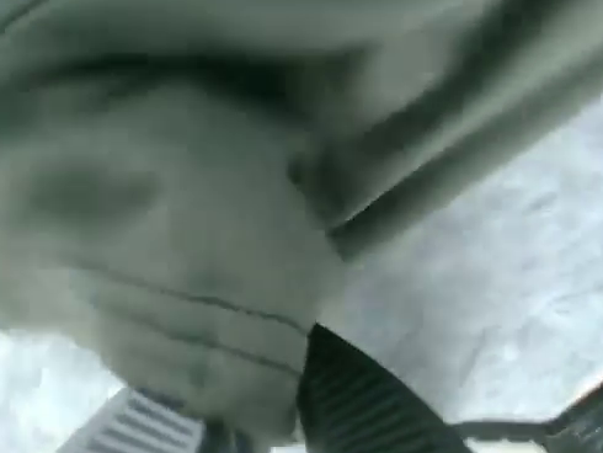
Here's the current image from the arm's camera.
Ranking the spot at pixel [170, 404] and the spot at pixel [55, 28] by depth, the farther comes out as the spot at pixel [55, 28].
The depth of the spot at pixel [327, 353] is 0.12 m.
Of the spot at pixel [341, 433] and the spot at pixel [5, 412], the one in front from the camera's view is the spot at pixel [341, 433].
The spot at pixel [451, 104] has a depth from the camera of 0.16 m.
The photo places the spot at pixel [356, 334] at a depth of 0.21 m.
